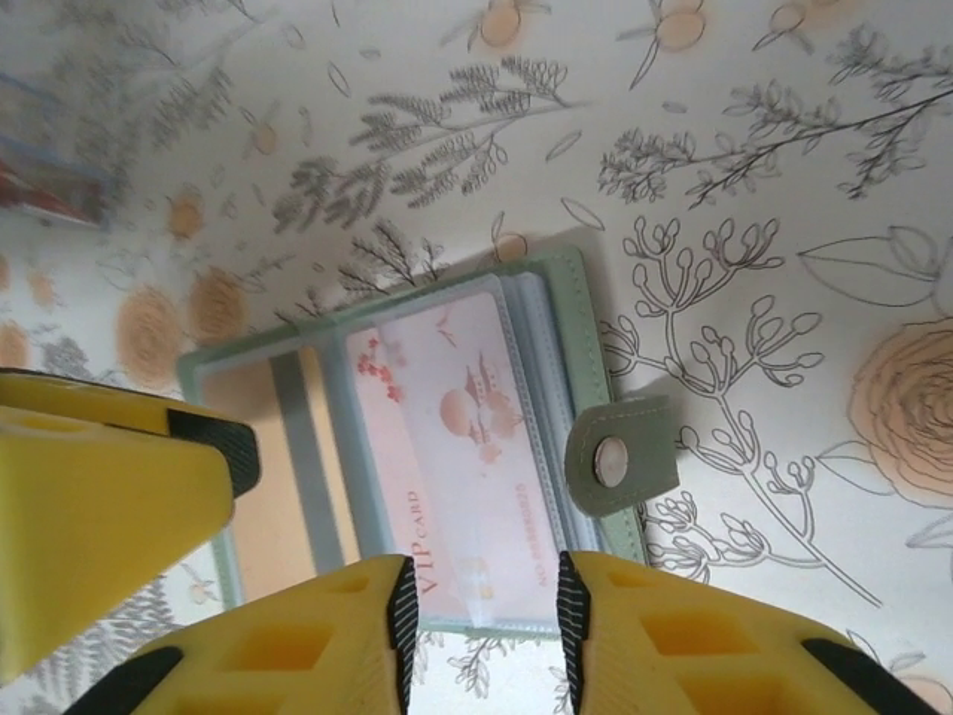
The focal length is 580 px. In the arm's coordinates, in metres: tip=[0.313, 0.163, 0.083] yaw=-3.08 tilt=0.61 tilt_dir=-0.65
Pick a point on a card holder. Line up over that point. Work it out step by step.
Card holder: pixel (432, 423)
Where the gripper would land: (606, 478)
Offset right in the picture ≈ -0.051 m
Offset up in the picture ≈ 0.012 m
Picture right, in the arm's axes = (cos(yaw), sin(yaw)) = (cos(-3.08), sin(-3.08)) = (-0.998, -0.062)
Picture up, in the arm's axes = (-sin(yaw), cos(yaw)) = (0.062, -0.998)
Move = offset right * picture right + offset up * picture up = -0.051 * (-0.998, -0.062) + 0.012 * (0.062, -0.998) = (0.052, -0.009) m
Goal = tip + move = (0.313, 0.163) + (0.052, -0.009) = (0.365, 0.154) m
Length of the move = sqrt(0.052^2 + (-0.009)^2) = 0.053 m
Already lined up (within 0.02 m)? 0.053 >= 0.02, so no
